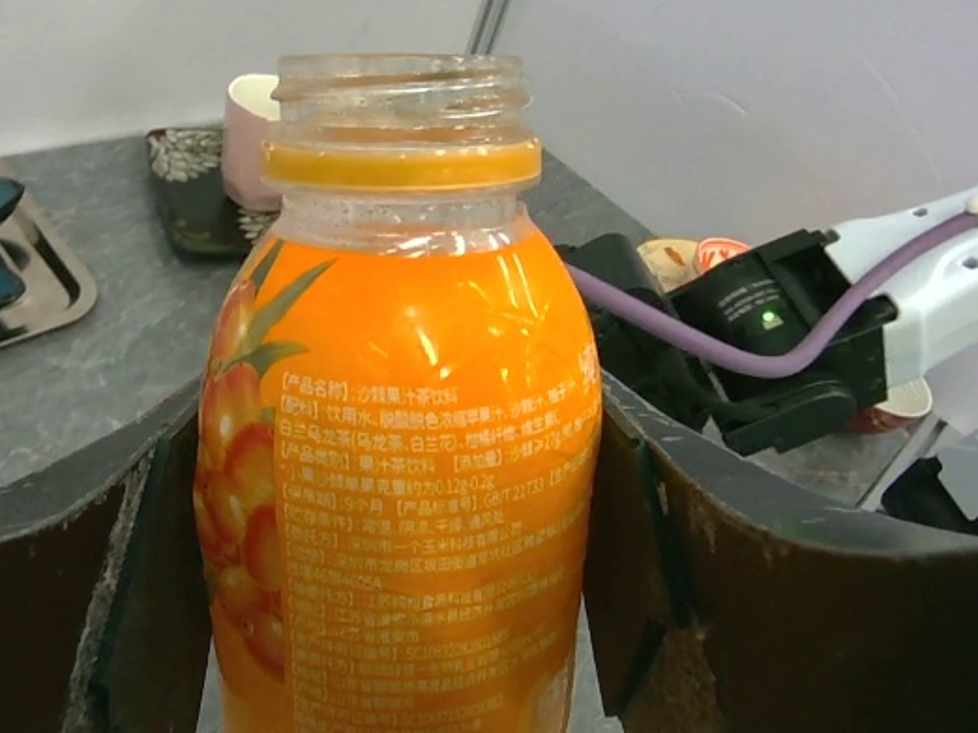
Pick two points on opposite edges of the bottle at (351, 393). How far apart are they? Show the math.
Real span ≈ 5.6 cm
Edges: (203, 393), (600, 393)
Apparent span = 600 − 203 = 397 px
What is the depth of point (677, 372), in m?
0.305
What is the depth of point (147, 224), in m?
0.671
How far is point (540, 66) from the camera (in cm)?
102.0
